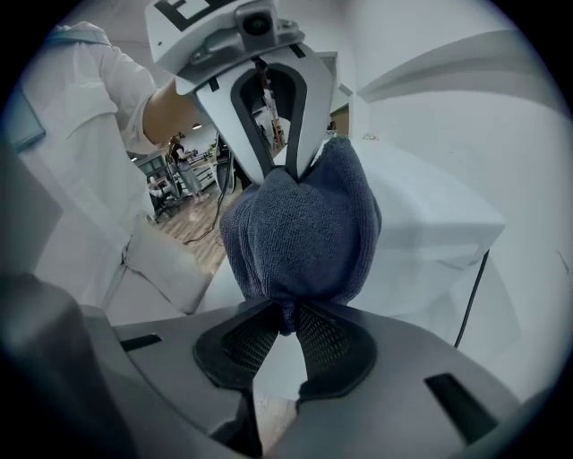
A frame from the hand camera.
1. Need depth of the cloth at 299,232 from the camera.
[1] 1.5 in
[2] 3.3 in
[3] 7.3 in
2
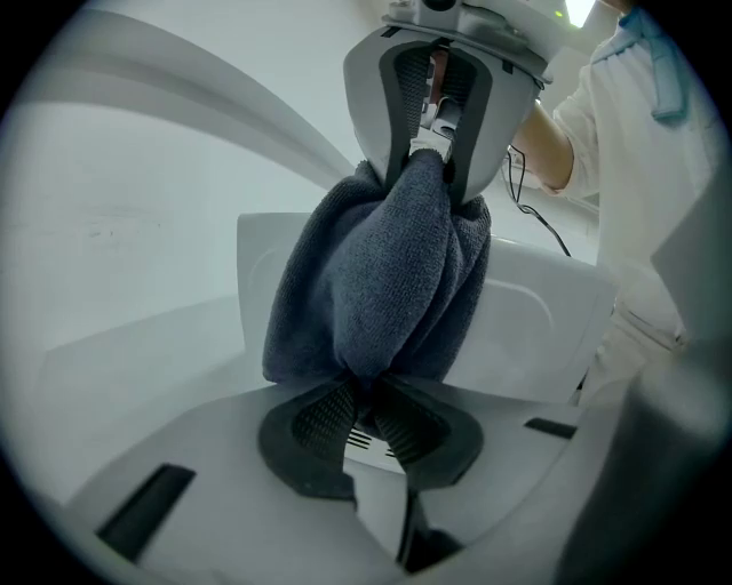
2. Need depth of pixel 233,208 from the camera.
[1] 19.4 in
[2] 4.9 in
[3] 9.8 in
1
